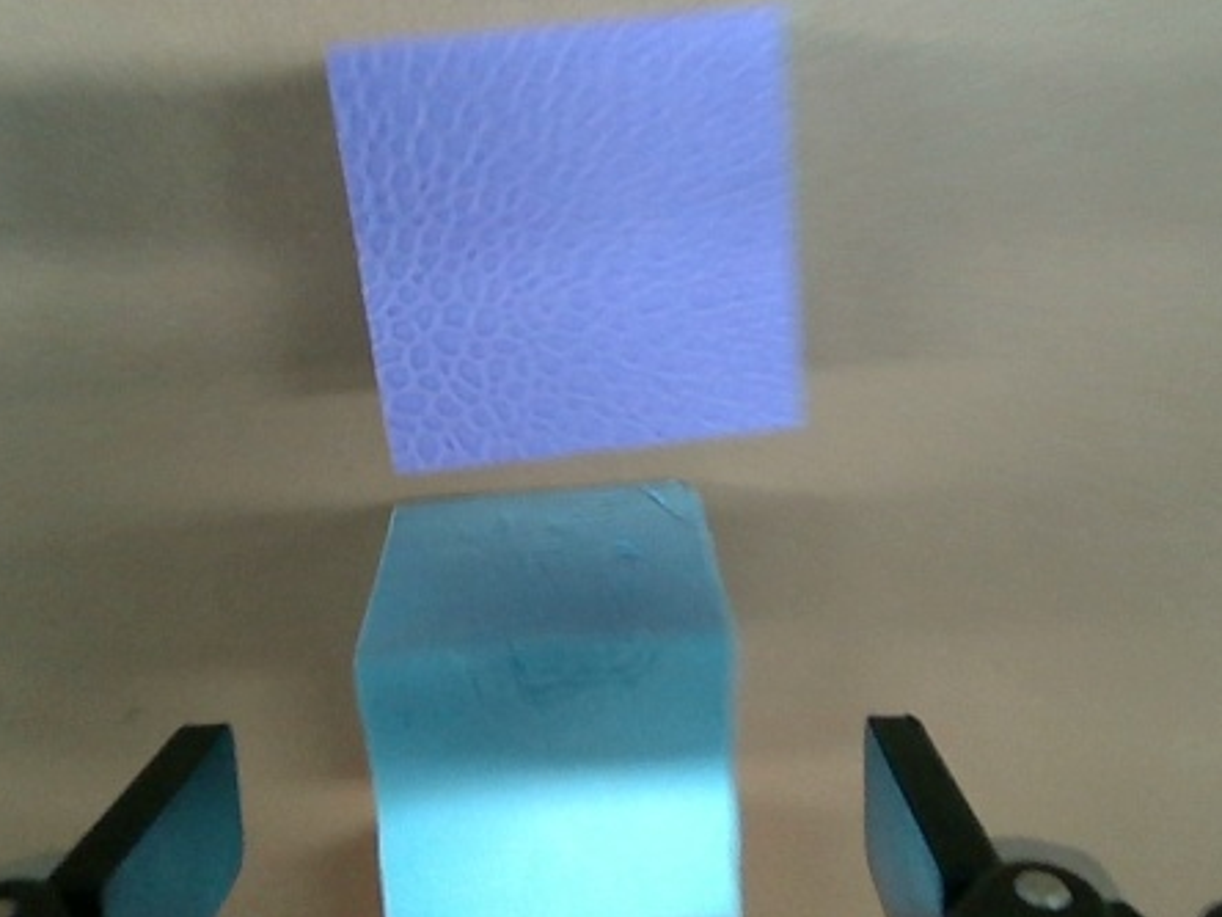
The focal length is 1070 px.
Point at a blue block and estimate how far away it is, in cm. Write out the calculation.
Pixel: (551, 739)
Edges: (366, 736), (734, 708)
Apparent size = √((734 − 366)² + (736 − 708)²) = 369 px
Physical size ≈ 5.3 cm
Distance from the camera = focal length × physical size ÷ apparent size = 1070 × 5.3 ÷ 369 = 15.4 cm
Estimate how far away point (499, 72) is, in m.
0.134
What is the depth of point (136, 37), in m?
0.188
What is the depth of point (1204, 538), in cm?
23.6
